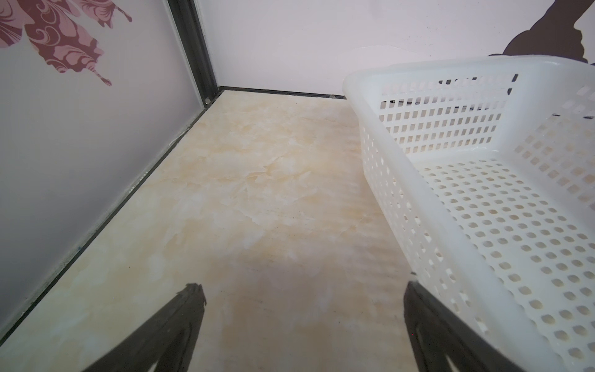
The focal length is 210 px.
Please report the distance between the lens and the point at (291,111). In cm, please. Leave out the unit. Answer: 36.2
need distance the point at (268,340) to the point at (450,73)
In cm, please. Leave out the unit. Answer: 29.7
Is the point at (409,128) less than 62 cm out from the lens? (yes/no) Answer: Yes.
